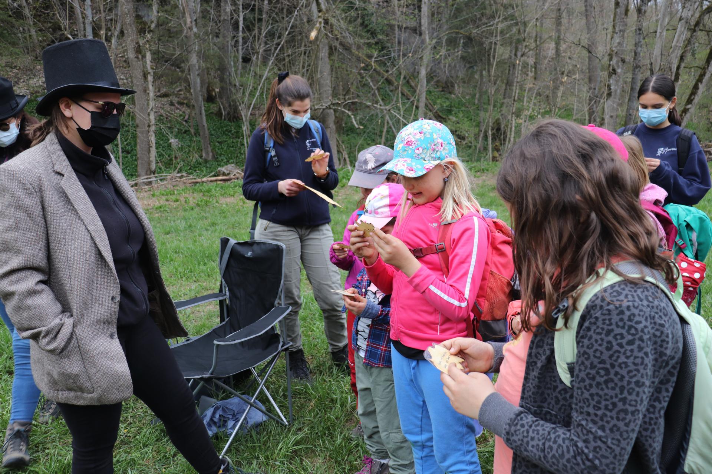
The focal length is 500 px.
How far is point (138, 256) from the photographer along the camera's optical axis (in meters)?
2.32

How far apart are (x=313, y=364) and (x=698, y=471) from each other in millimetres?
3028

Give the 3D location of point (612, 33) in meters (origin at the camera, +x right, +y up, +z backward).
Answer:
(3.54, 2.83, -6.86)

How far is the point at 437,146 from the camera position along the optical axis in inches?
78.3

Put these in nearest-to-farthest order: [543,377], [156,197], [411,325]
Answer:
[543,377]
[411,325]
[156,197]

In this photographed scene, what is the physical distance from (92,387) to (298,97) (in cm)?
218

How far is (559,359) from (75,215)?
178cm

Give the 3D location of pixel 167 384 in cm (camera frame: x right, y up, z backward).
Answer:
(-82, -65, -217)

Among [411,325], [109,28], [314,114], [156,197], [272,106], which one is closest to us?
[411,325]

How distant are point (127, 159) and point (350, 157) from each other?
7.96m

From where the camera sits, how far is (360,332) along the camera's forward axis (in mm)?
2502

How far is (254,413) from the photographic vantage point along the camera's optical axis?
10.3ft

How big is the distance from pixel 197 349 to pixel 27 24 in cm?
1848

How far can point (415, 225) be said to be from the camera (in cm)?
204

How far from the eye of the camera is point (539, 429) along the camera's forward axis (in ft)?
3.51

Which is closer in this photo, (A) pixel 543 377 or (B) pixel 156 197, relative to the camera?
(A) pixel 543 377

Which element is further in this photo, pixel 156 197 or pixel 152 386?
pixel 156 197

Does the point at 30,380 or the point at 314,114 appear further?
the point at 314,114

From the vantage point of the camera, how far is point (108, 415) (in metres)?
2.01

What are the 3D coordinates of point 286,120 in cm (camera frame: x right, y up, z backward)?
(-48, 80, -342)

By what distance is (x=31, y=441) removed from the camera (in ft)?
9.75

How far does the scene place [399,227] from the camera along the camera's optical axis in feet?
6.93

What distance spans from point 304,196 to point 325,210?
0.71ft
